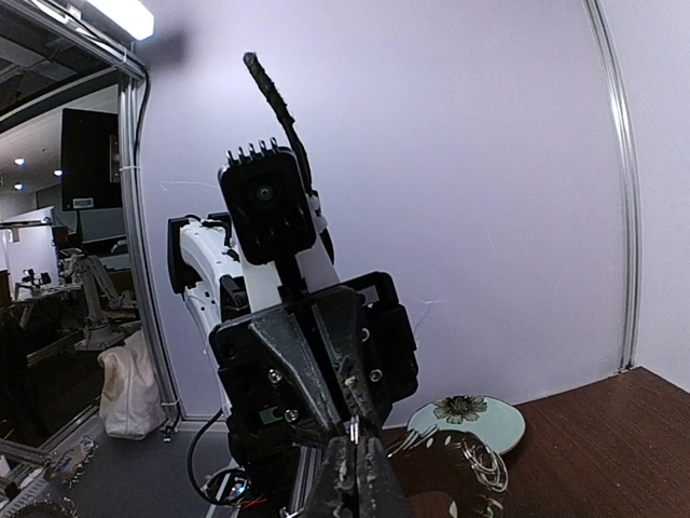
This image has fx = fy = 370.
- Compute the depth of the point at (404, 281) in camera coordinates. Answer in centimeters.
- About 65.7 centimeters.
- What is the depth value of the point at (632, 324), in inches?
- About 25.6 inches.
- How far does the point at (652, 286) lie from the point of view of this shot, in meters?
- About 0.591 meters.
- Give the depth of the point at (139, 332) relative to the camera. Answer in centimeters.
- About 73.5 centimeters.
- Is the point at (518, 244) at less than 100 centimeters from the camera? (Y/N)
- Y.
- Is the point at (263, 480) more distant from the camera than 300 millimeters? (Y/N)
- Y.
